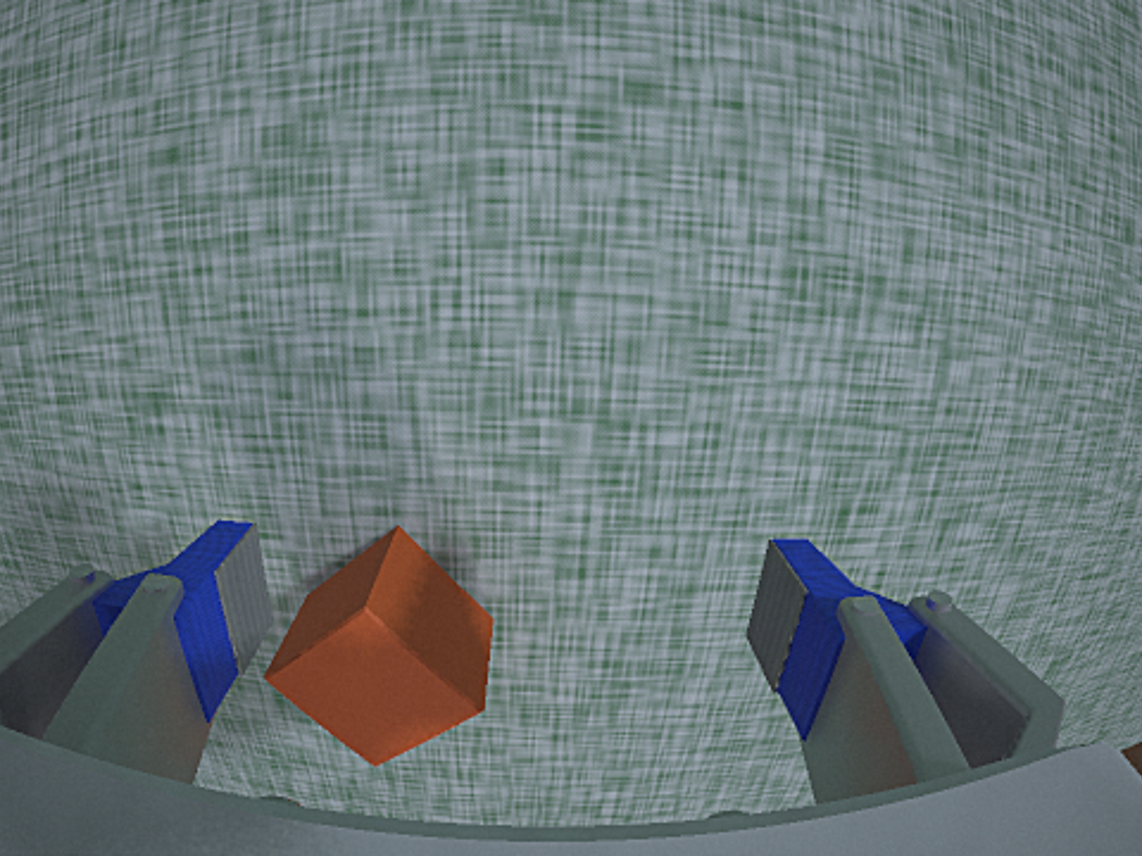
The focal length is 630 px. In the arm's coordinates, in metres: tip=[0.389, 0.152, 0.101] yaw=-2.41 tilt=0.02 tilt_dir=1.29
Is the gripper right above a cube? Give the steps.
Cube: pixel (386, 652)
Where the gripper would land: (520, 431)
Error right in the picture: about -0.033 m
Error up in the picture: about -0.049 m
Picture right, in the arm's axes = (cos(yaw), sin(yaw)) = (cos(-2.41), sin(-2.41)) = (-0.744, -0.668)
Picture up, in the arm's axes = (-sin(yaw), cos(yaw)) = (0.668, -0.744)
Move = error right * picture right + error up * picture up = -0.033 * (-0.744, -0.668) + (-0.049) * (0.668, -0.744) = (-0.008, 0.059) m
New position = tip + move = (0.389, 0.152) + (-0.008, 0.059) = (0.381, 0.211) m
Distance to move = sqrt((-0.008)^2 + 0.059^2) = 0.060 m
Lined up (within 0.02 m)? 0.060 >= 0.02, so no
